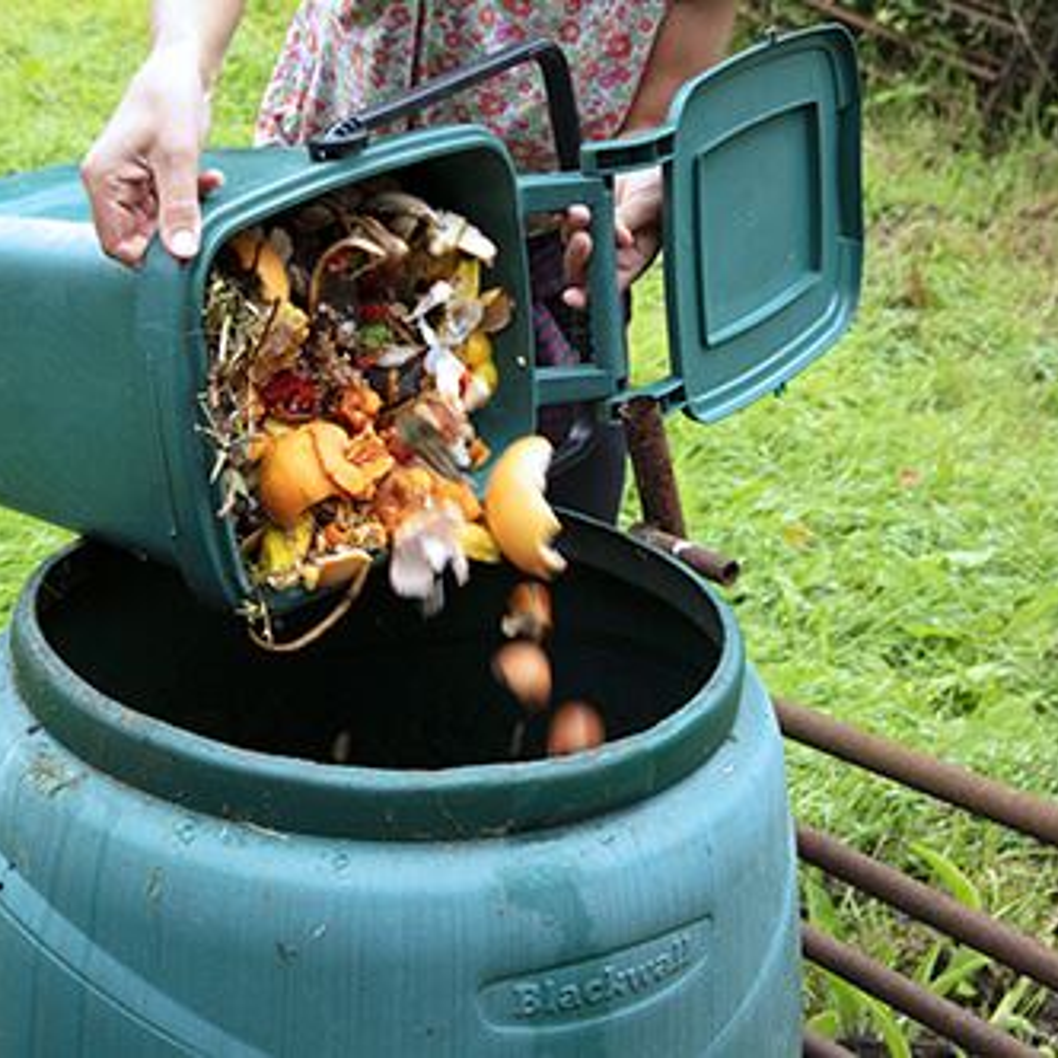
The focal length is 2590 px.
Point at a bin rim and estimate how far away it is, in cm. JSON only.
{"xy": [390, 791], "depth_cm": 123.3}
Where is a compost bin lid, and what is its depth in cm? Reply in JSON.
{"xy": [756, 218], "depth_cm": 164.4}
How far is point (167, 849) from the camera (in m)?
1.262
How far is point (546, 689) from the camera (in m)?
1.591
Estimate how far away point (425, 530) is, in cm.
141.9
